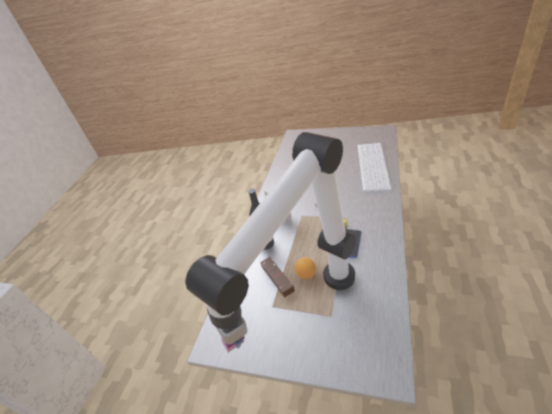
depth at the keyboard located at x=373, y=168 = 1.7 metres
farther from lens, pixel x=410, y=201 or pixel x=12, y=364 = pixel x=410, y=201
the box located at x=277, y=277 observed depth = 1.3 metres
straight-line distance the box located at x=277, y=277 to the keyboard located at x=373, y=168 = 0.8 metres
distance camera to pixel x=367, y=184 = 1.6 metres
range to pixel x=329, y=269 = 1.2 metres
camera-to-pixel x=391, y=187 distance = 1.6 metres
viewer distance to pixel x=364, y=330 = 1.1 metres
